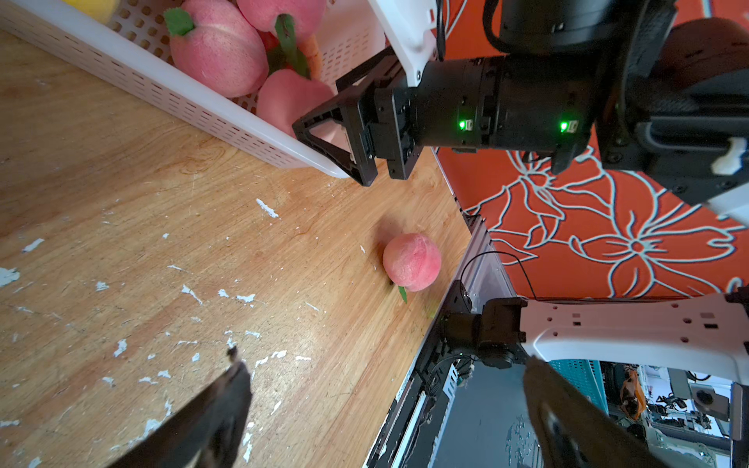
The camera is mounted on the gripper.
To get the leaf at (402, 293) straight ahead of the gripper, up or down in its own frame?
down
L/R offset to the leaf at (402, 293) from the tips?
right by 3.6 cm
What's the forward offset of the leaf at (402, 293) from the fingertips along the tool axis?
approximately 24.0 cm
